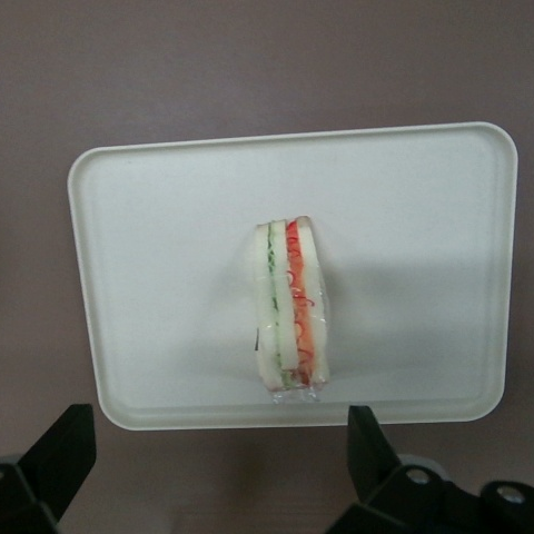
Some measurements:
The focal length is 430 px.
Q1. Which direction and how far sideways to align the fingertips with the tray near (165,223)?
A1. Approximately 6.8 centimetres to the left.

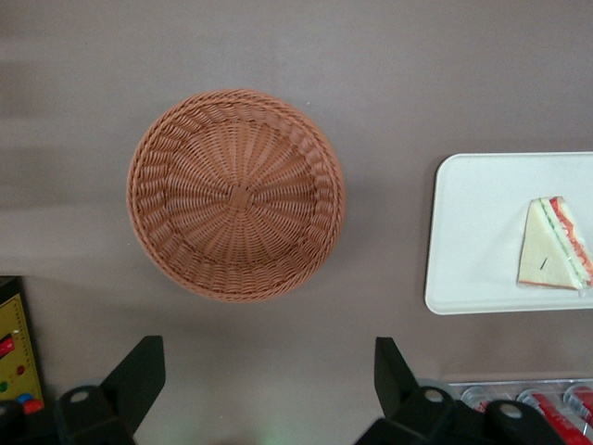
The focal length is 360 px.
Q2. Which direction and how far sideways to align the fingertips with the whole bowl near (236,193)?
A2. Approximately 7.6 centimetres to the left.

